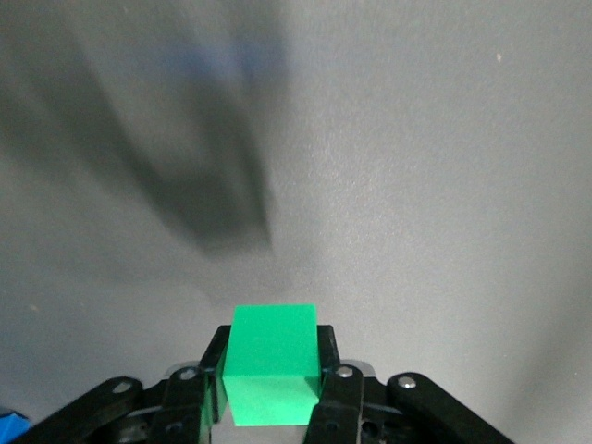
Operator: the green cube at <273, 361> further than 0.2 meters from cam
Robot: nope
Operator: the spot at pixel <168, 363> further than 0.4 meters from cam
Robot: nope
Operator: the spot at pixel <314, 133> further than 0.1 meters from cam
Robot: yep
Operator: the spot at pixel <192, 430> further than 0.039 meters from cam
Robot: yep
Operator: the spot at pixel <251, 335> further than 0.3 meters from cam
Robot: nope
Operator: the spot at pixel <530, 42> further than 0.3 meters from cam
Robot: nope
